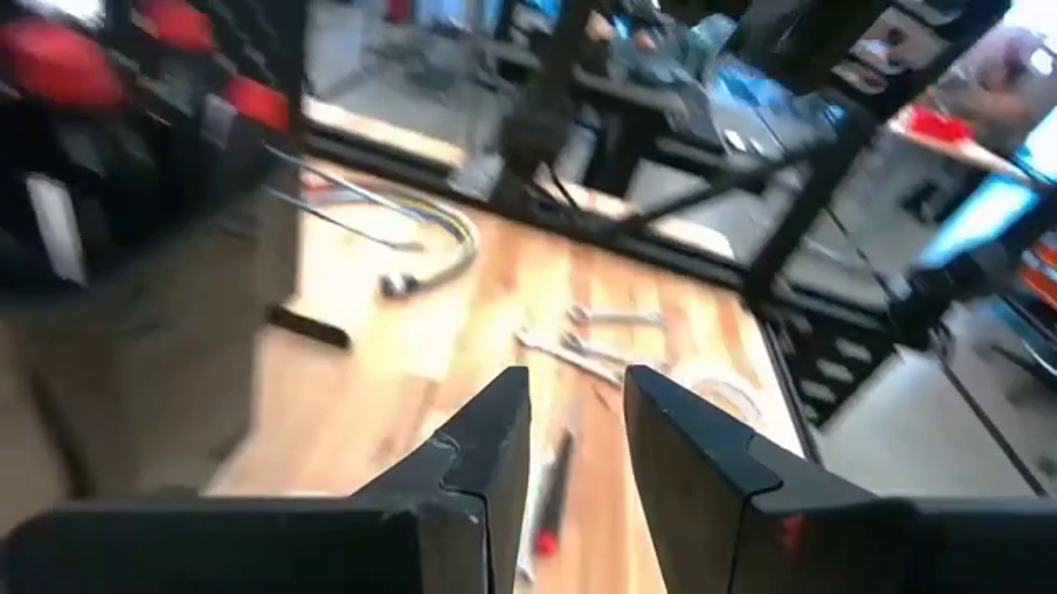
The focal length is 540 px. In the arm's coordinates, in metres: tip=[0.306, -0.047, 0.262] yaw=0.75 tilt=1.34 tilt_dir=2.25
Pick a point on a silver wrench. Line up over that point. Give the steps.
Silver wrench: pixel (530, 340)
Spot straight below the gripper: below the image
Offset right in the image ≈ 0.061 m
Offset up in the image ≈ 0.350 m
Image right, in the arm's axes = (cos(yaw), sin(yaw)) = (cos(0.75), sin(0.75)) = (0.732, 0.682)
Image up, in the arm's axes = (-sin(yaw), cos(yaw)) = (-0.682, 0.732)
Move = offset right * image right + offset up * image up = 0.061 * (0.732, 0.682) + 0.350 * (-0.682, 0.732) = (-0.194, 0.298) m
Goal = tip + move = (0.306, -0.047) + (-0.194, 0.298) = (0.112, 0.251) m
Distance to move = sqrt((-0.194)^2 + 0.298^2) = 0.356 m
Lined up already (within 0.02 m)? 0.356 >= 0.02, so no
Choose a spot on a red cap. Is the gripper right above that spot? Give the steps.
Red cap: pixel (258, 101)
Spot straight below the gripper: below the image
Offset right in the image ≈ -0.102 m
Offset up in the image ≈ 0.090 m
Image right, in the arm's axes = (cos(yaw), sin(yaw)) = (cos(0.75), sin(0.75)) = (0.732, 0.682)
Image up, in the arm's axes = (-sin(yaw), cos(yaw)) = (-0.682, 0.732)
Move = offset right * image right + offset up * image up = -0.102 * (0.732, 0.682) + 0.090 * (-0.682, 0.732) = (-0.136, -0.004) m
Goal = tip + move = (0.306, -0.047) + (-0.136, -0.004) = (0.170, -0.051) m
Distance to move = sqrt((-0.136)^2 + (-0.004)^2) = 0.136 m
Lined up (within 0.02 m)? 0.136 >= 0.02, so no
